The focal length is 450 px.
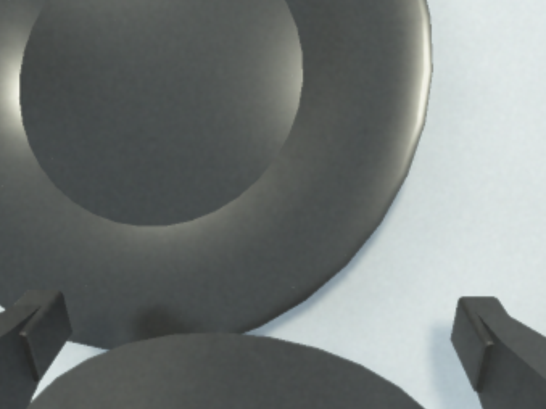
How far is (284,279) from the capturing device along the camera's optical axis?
0.153 metres

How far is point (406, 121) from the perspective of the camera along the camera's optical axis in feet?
0.489

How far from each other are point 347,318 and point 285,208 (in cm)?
4.6

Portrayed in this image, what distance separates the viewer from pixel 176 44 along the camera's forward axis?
0.176 metres

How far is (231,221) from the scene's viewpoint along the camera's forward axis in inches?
6.52

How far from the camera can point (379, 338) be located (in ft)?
0.531

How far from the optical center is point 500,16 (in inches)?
6.38

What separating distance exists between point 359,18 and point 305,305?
0.343 feet

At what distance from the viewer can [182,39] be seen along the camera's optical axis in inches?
6.91

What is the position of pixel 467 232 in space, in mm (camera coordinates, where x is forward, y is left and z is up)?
(160, -69, -10)

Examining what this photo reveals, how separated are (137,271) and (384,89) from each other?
4.31 inches

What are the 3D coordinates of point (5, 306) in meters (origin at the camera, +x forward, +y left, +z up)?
(0.166, 0.099, -0.038)

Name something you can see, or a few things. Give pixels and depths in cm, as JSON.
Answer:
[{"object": "plate", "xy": [163, 99], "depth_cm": 17.5}]

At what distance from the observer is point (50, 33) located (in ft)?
0.605
